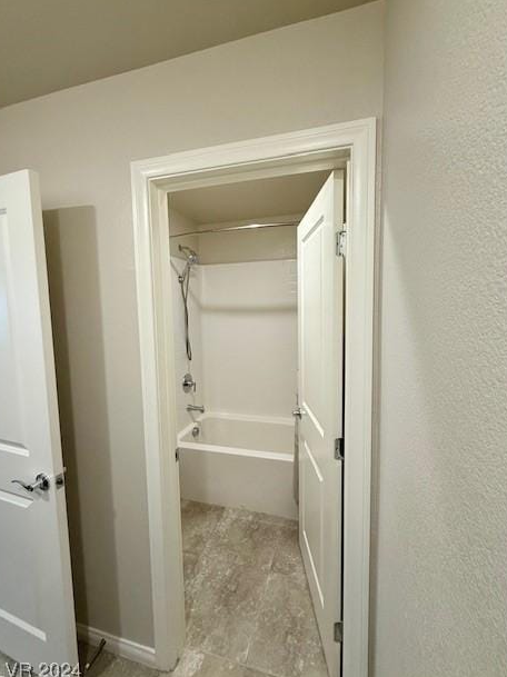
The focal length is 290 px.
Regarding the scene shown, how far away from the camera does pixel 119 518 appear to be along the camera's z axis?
128 cm

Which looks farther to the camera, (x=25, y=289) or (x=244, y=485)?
(x=244, y=485)

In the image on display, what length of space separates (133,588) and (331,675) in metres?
0.87

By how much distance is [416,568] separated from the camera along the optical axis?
59 cm

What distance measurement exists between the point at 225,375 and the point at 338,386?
2.04 metres

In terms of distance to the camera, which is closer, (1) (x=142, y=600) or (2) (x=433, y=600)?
(2) (x=433, y=600)

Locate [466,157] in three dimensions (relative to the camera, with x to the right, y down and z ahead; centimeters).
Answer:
(29, -24, 38)

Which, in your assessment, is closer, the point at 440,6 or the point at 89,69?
the point at 440,6

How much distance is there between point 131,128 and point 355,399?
130 cm

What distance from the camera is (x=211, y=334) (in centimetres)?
300

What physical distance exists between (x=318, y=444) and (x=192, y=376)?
1.79 m

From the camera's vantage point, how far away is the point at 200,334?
3.01 meters

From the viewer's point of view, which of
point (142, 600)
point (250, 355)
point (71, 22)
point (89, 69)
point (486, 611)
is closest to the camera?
point (486, 611)

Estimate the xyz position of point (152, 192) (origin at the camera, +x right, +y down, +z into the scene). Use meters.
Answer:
(-0.39, -0.56, 1.11)

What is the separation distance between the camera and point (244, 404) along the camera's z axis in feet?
9.70

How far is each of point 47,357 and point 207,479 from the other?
167 cm

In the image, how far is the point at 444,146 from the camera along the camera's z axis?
1.49ft

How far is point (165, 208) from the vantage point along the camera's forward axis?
117 cm

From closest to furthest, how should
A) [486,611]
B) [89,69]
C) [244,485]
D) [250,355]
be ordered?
[486,611] < [89,69] < [244,485] < [250,355]

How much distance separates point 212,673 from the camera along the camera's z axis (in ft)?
4.10

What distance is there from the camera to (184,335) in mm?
2663

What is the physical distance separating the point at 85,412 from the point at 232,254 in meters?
2.04

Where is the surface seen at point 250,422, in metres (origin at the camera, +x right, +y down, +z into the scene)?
(-0.03, 0.83, 2.90)
